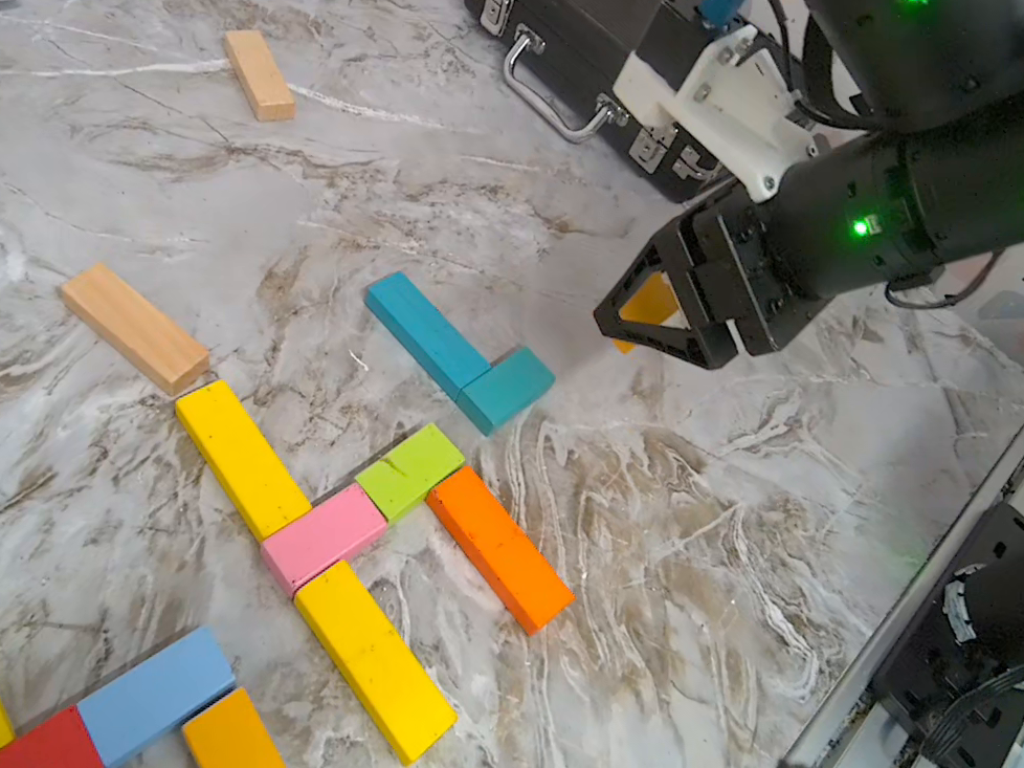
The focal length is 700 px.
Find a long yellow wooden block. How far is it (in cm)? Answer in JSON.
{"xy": [259, 484], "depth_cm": 36.4}
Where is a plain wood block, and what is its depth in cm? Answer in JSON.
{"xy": [119, 314], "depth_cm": 40.0}
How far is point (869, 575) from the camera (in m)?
0.442
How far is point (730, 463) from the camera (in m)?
0.463
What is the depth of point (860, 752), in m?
0.381
